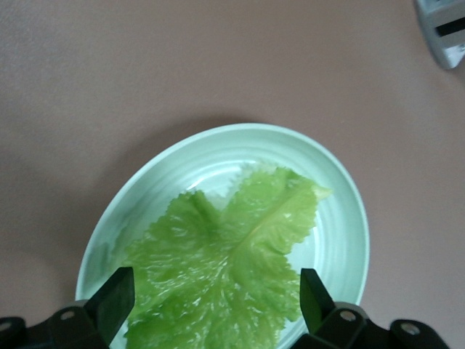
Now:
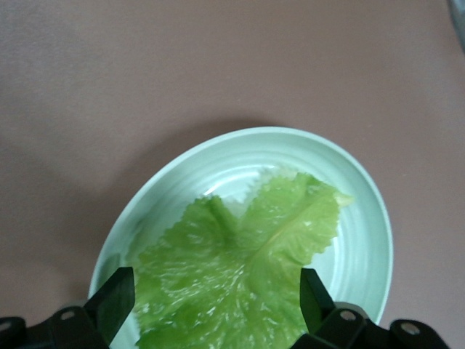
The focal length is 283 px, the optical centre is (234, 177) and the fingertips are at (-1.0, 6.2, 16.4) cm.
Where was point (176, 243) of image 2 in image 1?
[161, 237]
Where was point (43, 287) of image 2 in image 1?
[31, 280]
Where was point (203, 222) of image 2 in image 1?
[186, 216]
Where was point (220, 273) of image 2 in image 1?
[205, 264]
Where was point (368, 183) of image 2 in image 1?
[344, 177]
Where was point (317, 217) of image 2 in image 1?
[296, 208]
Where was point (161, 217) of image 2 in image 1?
[146, 211]
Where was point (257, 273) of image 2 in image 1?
[240, 263]
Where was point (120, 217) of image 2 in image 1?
[106, 212]
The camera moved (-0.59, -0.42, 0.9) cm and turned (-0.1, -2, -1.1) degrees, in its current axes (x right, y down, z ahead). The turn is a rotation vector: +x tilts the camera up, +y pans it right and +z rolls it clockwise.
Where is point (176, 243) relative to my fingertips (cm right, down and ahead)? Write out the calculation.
Match in image 1: (161, 237)
Lens distortion: small
Corrected for the turn = (161, 237) rotated by (0.1, 2, 1.1) degrees = (170, 235)
Disparity in y = 235 − 243 = -8 px, too small to triangulate
Estimated depth ≈ 16.5 cm
Right of the camera = (x − centre x) × depth / focal length = (176 − 234) × 16.5 / 283 = -3.4 cm
Down from the camera = (y − centre y) × depth / focal length = (243 − 177) × 16.5 / 283 = 3.8 cm
From the fingertips = (right, down, depth) − fingertips = (-3.4, 3.8, 16.5) − (-1.0, 6.2, 16.4) = (-2.4, -2.4, 0.1) cm
Between the fingers? no
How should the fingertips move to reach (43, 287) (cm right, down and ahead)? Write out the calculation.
Match in image 1: (31, 280)
Lens distortion: small
Corrected for the turn = (31, 280) rotated by (0.1, 2, 1.1) degrees = (44, 273)
Disparity in y = 273 − 287 = -14 px
Pixels from centre = 273 − 177 = 96 px
Depth = (focal length × move down − pixels from centre × move ahead) / disparity = (283 × (-0.42) − 96 × 0.9) / (-14) = (-118.86 − 86.4) / (-14) = -205.26 / (-14) = 14.7 cm
Right of the camera = (x − centre x) × depth / focal length = (43 − 234) × 14.7 / 283 = -9.9 cm
Down from the camera = (y − centre y) × depth / focal length = (287 − 177) × 14.7 / 283 = 5.7 cm
From the fingertips = (right, down, depth) − fingertips = (-9.9, 5.7, 14.7) − (-1.0, 6.2, 16.4) = (-8.9, -0.5, -1.7) cm
Between the fingers? no
